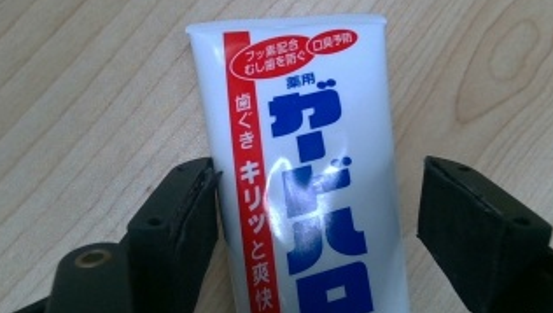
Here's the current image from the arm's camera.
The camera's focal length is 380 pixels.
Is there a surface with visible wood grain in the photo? Yes, a surface with visible wood grain is in the photo.
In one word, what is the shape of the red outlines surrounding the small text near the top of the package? Oval
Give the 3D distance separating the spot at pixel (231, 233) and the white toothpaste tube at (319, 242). Straight line: 23 millimetres.
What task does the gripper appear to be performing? The gripper appears to be positioning itself to grasp the white tube.
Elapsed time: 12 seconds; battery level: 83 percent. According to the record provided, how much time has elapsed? 12 seconds
